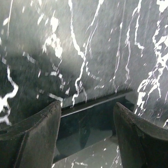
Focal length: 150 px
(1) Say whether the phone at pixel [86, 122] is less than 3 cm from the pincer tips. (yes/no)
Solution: No
